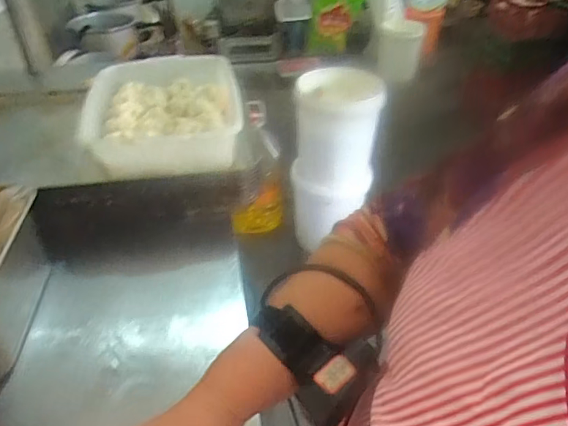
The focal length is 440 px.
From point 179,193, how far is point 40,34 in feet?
6.34

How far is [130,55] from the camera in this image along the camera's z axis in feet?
8.21

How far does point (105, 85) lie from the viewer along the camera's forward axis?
94.9 centimetres

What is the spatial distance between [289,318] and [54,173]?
661mm

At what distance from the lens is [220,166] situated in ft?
2.51

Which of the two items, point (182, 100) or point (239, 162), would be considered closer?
point (239, 162)

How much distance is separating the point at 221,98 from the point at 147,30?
1777 millimetres

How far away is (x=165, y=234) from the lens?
2.730ft

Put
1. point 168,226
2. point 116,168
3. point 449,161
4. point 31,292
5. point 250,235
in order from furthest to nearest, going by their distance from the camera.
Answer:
point 250,235 → point 168,226 → point 116,168 → point 31,292 → point 449,161

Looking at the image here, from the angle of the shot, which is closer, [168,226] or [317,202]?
[168,226]

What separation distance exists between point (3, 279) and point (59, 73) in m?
0.93

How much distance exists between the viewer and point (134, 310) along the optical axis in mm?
710

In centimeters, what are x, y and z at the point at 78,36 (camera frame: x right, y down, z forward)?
(-102.8, -88.4, 220.9)

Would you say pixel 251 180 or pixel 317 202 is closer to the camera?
pixel 251 180

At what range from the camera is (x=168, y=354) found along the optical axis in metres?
0.72

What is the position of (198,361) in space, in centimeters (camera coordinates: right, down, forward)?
(-14.2, 24.7, 73.3)

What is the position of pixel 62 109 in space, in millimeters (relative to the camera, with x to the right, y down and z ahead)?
(-515, -240, 1026)

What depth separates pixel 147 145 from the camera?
0.71 meters

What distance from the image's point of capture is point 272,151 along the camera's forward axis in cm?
178.8

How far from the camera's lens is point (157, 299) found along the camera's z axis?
711 millimetres

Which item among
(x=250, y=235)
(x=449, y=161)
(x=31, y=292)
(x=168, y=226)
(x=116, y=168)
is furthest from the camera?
(x=250, y=235)

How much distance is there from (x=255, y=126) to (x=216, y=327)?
3.671 feet

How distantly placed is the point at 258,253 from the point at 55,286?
1382 mm
